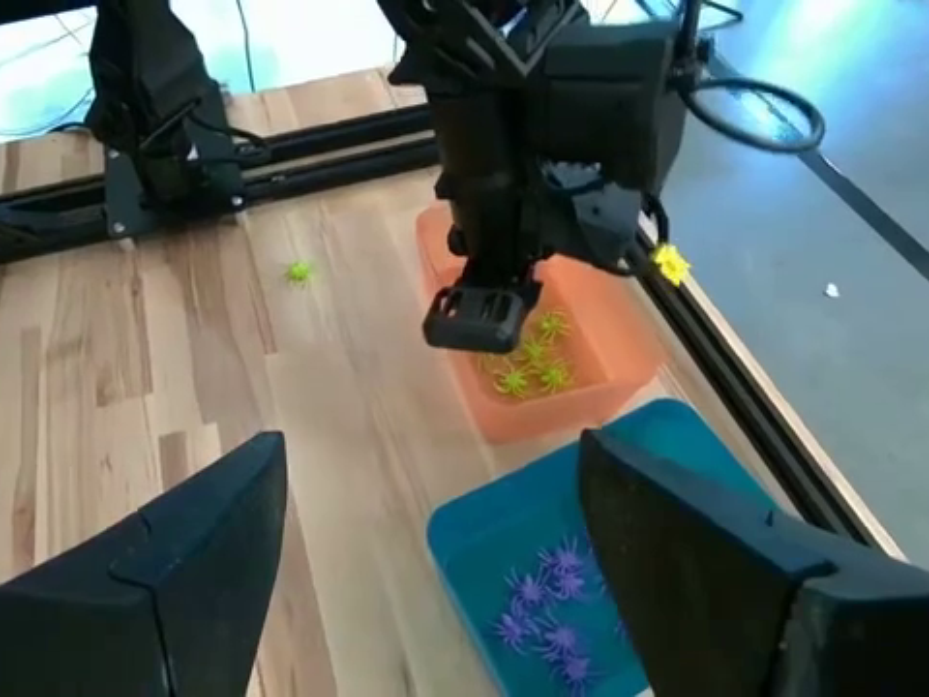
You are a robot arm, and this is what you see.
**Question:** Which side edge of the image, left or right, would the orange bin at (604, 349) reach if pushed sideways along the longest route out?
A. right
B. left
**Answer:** B

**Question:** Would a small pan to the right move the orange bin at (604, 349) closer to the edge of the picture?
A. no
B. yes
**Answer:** A

